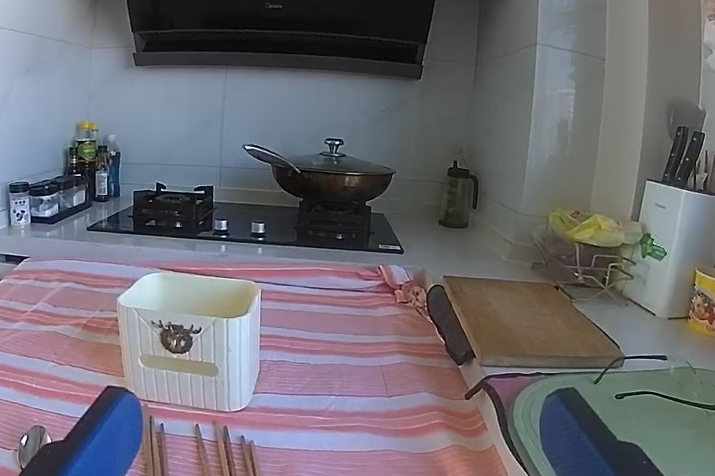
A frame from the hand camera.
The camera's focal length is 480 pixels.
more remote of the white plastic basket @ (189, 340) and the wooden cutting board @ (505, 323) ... The wooden cutting board
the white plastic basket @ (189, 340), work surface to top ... 120 millimeters
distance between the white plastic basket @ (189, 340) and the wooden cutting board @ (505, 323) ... 436 millimeters
